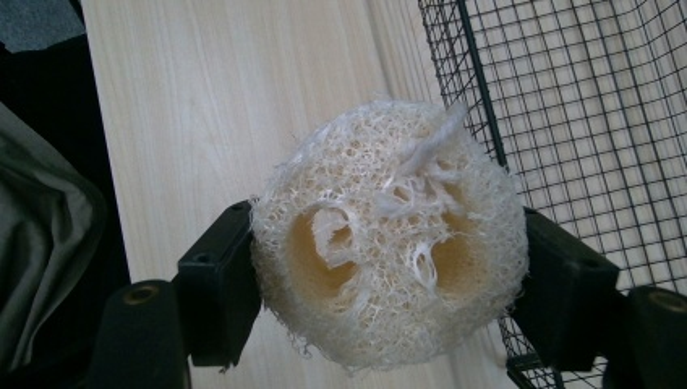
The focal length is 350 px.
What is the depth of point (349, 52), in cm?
25.5
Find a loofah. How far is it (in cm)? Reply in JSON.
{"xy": [389, 247], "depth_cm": 6.7}
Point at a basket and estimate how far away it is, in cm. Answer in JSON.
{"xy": [564, 68], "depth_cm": 24.5}
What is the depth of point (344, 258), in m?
0.069
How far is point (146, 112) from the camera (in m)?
0.260
